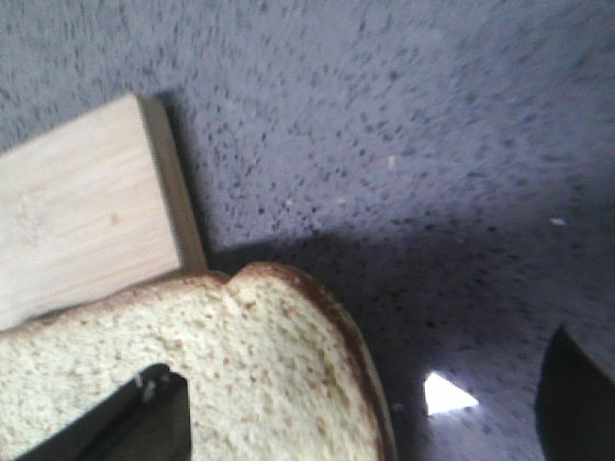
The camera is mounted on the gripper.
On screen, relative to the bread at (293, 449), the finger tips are higher.
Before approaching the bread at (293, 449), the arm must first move 19 mm left and 40 mm down.
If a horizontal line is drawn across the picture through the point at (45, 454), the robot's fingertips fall above it.
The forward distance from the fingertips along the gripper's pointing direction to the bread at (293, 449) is 31 mm.
